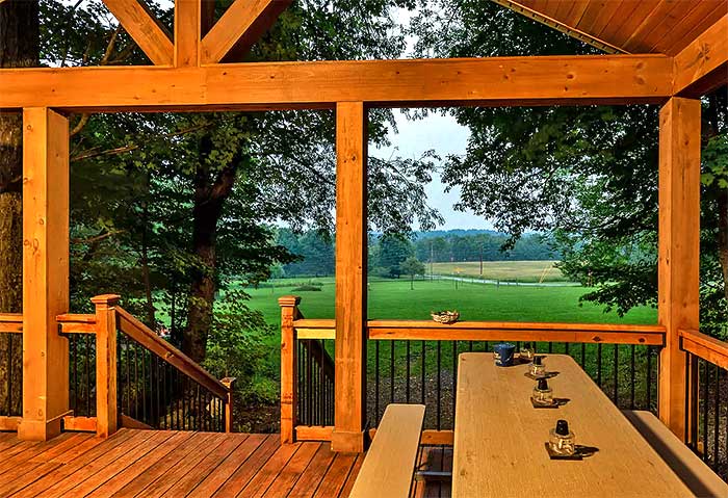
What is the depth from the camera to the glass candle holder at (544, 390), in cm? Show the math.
Edge pixels: (542, 377), (542, 406)
Actual span parallel to the image plane ≈ 12.3 cm
Span in pixels = 406 − 377 = 29 px
Focal length ≈ 560 px
Depth = focal length × actual span / span in pixels = 560 × 12.3 / 29 = 237.5 cm
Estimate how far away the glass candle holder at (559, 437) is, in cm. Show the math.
Edge pixels: (561, 418), (561, 456)
Actual span parallel to the image plane ≈ 12.2 cm
Span in pixels = 456 − 418 = 38 px
Depth = focal length × actual span / span in pixels = 560 × 12.2 / 38 = 179.8 cm
